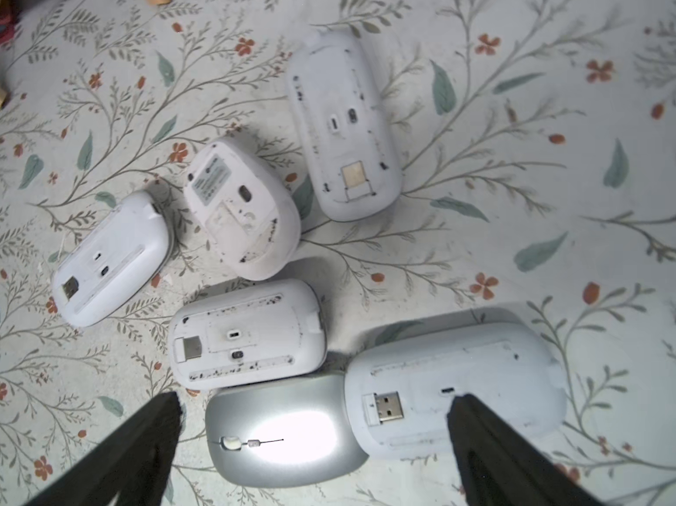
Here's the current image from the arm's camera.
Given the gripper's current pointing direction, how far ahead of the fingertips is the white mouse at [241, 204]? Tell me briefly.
The axial distance from the jaws to the white mouse at [241, 204] is 0.108m.
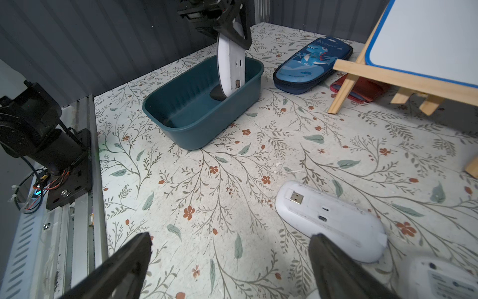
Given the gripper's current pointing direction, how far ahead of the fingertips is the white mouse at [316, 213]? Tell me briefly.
The axial distance from the jaws to the white mouse at [316, 213] is 0.077m.
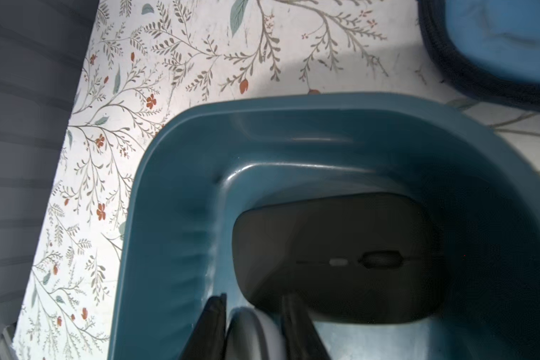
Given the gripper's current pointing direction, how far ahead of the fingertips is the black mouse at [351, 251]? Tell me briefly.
The axial distance from the jaws to the black mouse at [351, 251] is 0.022m.
